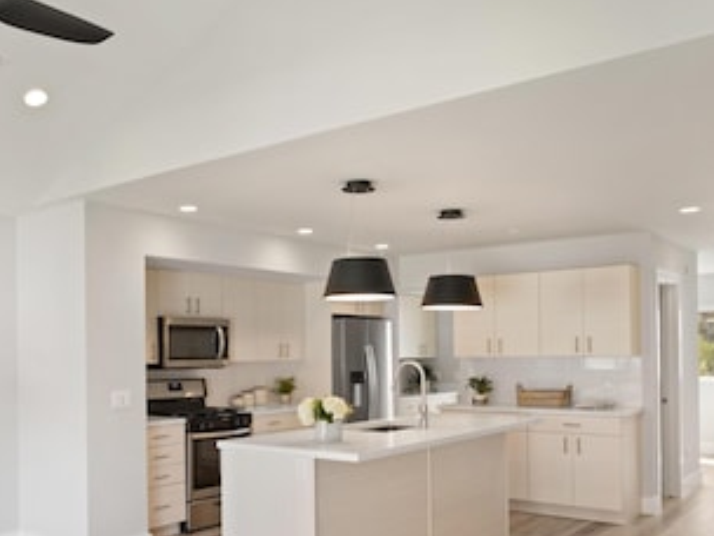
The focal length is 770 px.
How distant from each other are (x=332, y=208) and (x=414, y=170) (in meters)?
1.16

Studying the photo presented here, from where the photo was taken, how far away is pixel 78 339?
5.04 meters

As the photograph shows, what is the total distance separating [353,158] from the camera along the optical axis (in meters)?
4.32

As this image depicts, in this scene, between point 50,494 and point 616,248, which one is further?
point 616,248

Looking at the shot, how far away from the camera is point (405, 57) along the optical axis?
3.57 m

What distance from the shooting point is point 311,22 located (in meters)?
3.83

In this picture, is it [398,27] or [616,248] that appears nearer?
[398,27]

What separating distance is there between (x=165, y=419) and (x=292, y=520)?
7.31 ft

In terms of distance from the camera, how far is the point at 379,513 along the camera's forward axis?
4.39 m

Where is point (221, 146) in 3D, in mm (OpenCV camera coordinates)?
(-743, -645, 4197)

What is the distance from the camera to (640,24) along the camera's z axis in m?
3.04

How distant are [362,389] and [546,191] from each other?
3402mm

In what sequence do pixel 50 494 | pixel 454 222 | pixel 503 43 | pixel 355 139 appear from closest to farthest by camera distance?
pixel 503 43, pixel 355 139, pixel 50 494, pixel 454 222

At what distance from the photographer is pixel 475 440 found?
216 inches

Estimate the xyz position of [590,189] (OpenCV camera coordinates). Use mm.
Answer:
(1476, -479, 5294)

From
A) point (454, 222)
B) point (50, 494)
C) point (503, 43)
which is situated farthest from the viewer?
point (454, 222)

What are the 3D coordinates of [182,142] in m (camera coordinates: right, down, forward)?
(-1.01, -0.71, 4.38)

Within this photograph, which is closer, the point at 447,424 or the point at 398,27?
the point at 398,27

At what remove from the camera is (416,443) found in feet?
14.2

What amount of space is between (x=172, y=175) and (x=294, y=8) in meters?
1.26

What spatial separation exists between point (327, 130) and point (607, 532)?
4215mm

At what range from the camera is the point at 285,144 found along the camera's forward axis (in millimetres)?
4002

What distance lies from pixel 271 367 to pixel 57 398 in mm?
2823
